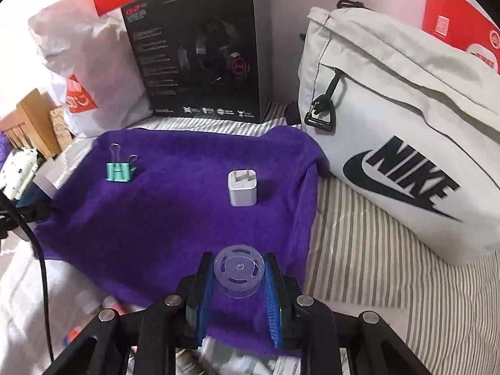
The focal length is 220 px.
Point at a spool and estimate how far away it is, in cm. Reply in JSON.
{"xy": [239, 265], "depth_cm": 11.5}
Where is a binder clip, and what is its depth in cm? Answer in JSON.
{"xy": [120, 172], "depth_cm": 27.4}
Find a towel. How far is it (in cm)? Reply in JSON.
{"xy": [140, 235], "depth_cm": 22.6}
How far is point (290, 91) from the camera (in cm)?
35.1
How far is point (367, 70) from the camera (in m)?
0.15
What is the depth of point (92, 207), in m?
0.26
